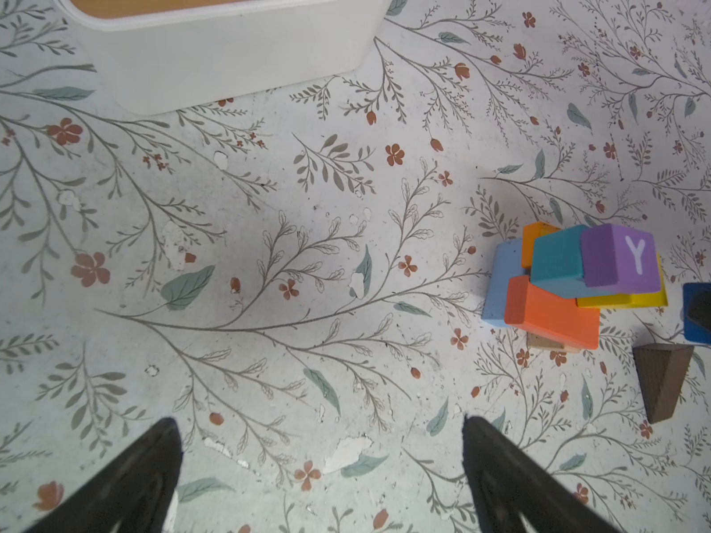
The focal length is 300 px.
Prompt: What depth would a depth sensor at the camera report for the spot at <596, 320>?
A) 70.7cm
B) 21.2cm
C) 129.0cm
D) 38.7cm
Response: B

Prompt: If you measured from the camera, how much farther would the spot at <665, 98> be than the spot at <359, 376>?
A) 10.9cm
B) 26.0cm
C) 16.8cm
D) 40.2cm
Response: C

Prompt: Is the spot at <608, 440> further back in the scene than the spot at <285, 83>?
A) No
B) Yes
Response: B

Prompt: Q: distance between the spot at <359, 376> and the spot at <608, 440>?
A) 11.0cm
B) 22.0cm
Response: B

